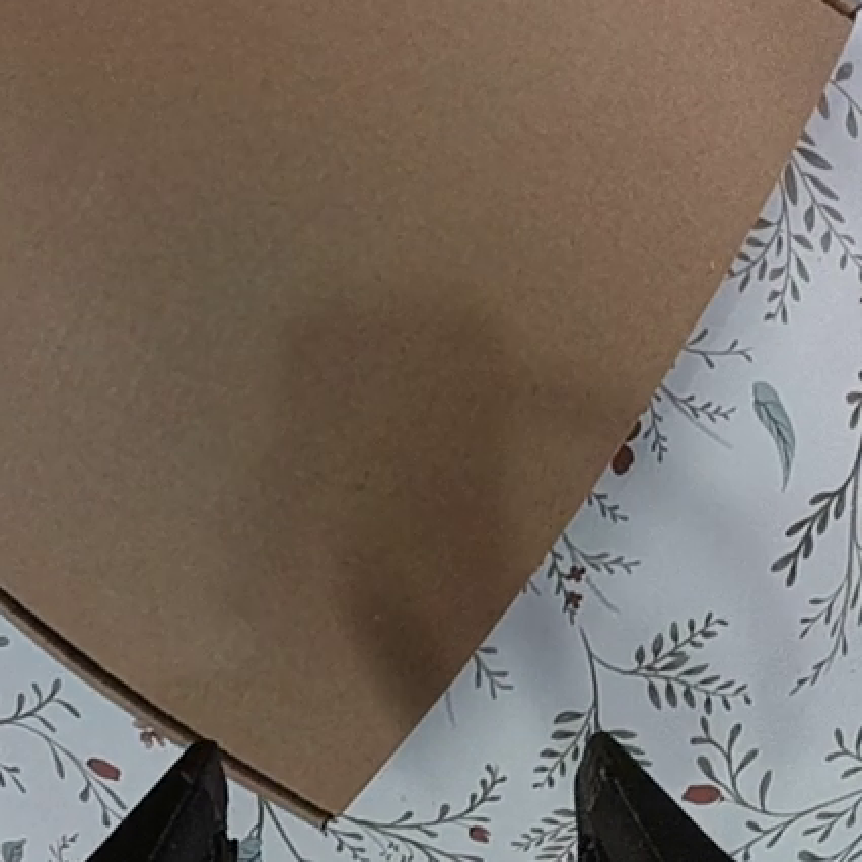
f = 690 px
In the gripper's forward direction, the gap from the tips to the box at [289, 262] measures 0.052 m.
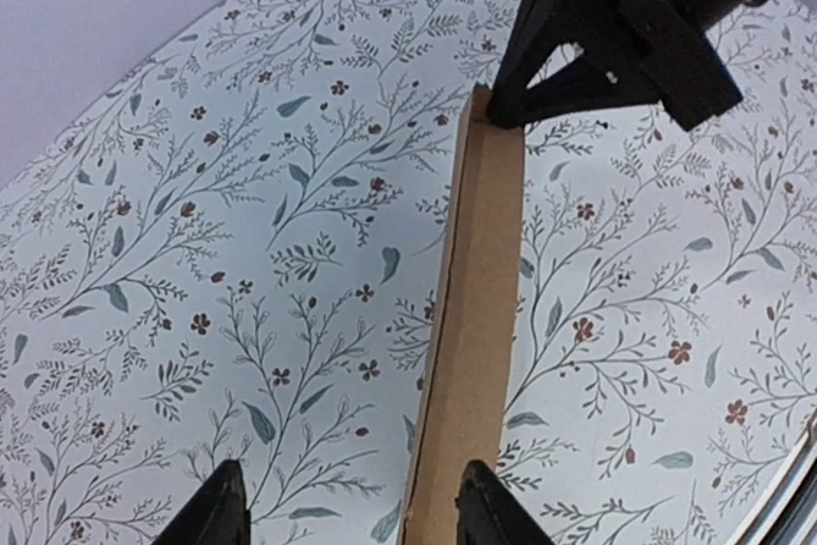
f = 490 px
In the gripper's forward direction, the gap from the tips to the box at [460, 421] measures 0.064 m.
